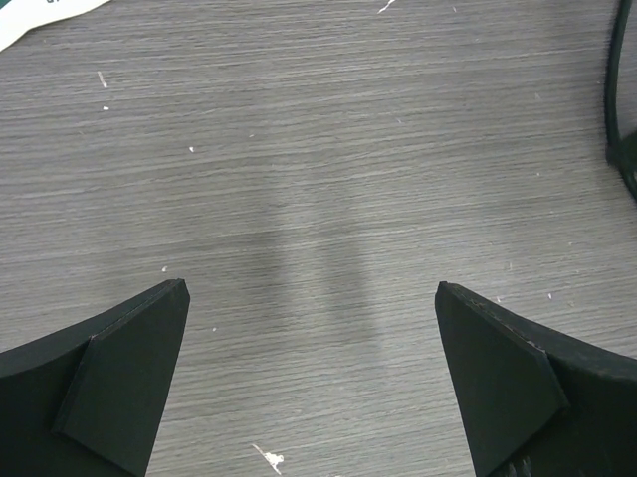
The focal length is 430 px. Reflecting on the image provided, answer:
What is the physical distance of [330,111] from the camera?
266mm

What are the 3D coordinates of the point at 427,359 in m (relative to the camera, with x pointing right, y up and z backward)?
(0.066, -0.073, -0.260)

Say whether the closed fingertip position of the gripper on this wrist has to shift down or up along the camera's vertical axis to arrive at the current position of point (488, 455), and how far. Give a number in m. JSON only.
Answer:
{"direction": "down", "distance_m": 0.036}

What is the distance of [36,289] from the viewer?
0.792ft

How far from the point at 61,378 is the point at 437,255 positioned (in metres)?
0.224

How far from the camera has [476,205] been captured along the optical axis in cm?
27.1

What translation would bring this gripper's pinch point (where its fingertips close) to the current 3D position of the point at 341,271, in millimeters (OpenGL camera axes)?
(17, -1, -110)

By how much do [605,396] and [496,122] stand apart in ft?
0.804

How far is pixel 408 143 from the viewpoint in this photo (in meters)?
0.269

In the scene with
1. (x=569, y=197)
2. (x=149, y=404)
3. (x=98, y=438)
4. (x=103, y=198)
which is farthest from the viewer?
(x=569, y=197)

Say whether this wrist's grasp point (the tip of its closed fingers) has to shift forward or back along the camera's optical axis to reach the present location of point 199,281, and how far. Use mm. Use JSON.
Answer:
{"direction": "forward", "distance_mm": 101}

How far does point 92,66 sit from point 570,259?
0.319 metres

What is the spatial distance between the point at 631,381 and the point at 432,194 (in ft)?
0.700

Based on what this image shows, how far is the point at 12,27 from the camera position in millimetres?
250

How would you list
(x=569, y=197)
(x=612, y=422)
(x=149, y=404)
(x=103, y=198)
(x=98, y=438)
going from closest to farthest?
1. (x=612, y=422)
2. (x=98, y=438)
3. (x=149, y=404)
4. (x=103, y=198)
5. (x=569, y=197)

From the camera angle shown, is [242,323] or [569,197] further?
[569,197]

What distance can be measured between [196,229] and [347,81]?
130 millimetres

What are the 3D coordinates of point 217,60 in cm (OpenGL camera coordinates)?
(-6.2, 10.9, -26.2)

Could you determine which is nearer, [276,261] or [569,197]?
[276,261]

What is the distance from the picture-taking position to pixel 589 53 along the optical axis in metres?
0.286

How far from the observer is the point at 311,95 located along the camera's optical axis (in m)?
0.266

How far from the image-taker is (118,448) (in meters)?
0.100

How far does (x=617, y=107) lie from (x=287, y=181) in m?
0.227

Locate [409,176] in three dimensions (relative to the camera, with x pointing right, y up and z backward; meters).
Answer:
(0.057, 0.039, -0.268)

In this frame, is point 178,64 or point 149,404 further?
point 178,64

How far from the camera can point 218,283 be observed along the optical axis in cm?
25.2

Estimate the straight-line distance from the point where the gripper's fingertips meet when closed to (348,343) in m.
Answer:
0.118
